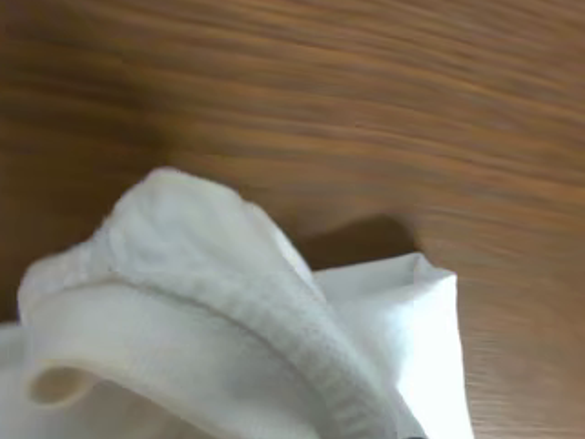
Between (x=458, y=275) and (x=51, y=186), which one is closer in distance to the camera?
(x=51, y=186)

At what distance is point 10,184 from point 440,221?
4.10 inches

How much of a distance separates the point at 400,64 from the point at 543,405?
4.27 inches

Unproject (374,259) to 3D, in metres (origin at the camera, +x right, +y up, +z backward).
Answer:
(0.022, -0.011, -0.155)

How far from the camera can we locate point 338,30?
14.9 cm

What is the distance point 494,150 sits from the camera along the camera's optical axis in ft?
0.526

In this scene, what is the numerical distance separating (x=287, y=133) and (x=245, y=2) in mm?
32

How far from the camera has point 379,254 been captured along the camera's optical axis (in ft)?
0.508

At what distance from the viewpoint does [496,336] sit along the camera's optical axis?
164 millimetres

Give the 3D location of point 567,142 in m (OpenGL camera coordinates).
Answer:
(0.080, 0.022, -0.166)

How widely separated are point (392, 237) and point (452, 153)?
0.028 m

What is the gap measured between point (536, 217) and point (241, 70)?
9.2 centimetres

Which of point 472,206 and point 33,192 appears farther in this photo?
point 472,206

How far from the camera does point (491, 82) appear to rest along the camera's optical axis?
0.159 metres

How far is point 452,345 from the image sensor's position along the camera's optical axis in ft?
0.519

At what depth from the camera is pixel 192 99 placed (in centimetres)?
14.2

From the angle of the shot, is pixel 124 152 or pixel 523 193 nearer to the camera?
pixel 124 152

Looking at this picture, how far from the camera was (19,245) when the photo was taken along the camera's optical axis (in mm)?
136

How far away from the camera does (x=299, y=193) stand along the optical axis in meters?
0.149

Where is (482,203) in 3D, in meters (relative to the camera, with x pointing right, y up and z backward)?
(0.053, 0.005, -0.161)

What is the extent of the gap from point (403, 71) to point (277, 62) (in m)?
0.033
